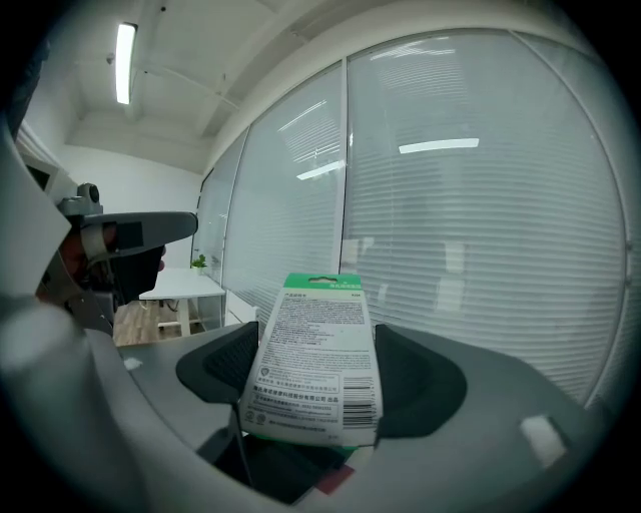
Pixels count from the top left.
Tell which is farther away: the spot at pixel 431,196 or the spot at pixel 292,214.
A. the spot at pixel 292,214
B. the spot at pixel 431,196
A.

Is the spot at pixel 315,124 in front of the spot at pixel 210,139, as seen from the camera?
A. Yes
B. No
A.

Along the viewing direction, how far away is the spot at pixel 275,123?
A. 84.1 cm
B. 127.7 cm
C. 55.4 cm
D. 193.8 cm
A.

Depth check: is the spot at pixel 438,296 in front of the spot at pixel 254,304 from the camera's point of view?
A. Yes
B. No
A.

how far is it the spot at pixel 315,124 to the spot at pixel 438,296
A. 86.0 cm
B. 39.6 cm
A.

